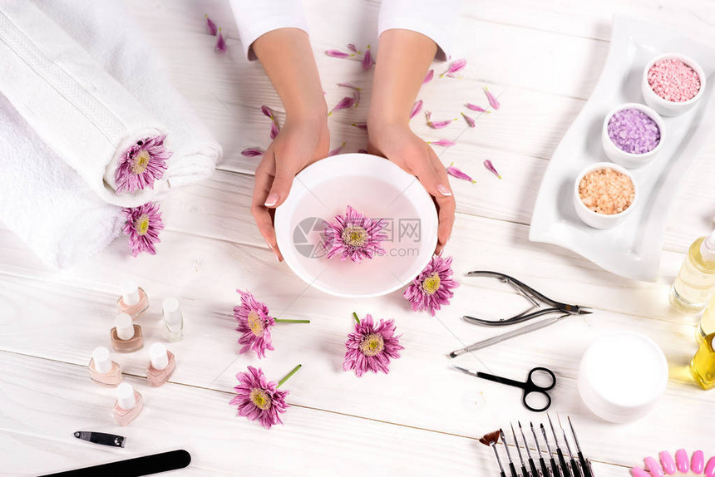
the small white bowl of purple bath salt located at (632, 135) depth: 1.01 meters.
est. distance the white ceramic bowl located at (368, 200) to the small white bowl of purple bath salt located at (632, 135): 0.27 meters.
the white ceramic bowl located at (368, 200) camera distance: 0.98 meters.
